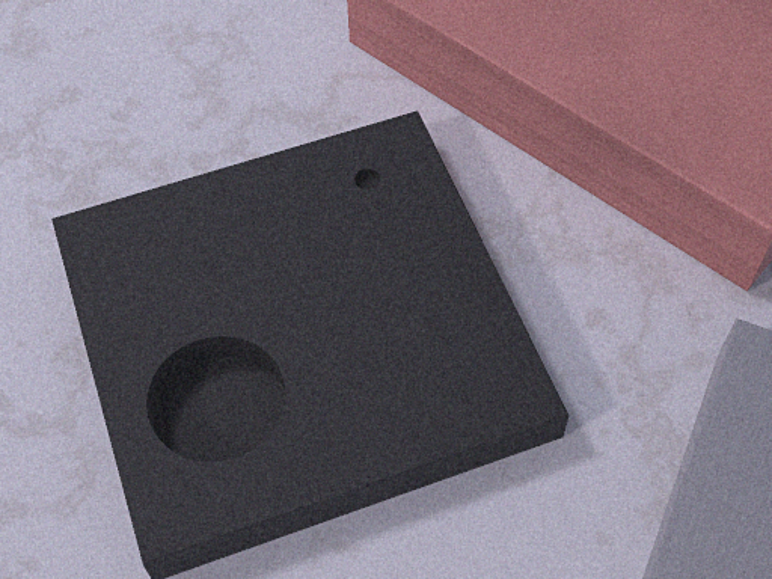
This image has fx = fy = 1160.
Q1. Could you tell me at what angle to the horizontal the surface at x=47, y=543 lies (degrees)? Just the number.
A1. 0

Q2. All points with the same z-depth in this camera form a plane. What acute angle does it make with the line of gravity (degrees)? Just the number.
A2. 59

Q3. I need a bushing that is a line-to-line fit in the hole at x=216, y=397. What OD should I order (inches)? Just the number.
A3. 1.6

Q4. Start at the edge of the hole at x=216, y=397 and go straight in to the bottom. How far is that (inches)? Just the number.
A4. 0.5

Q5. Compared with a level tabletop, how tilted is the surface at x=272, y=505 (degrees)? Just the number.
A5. 0

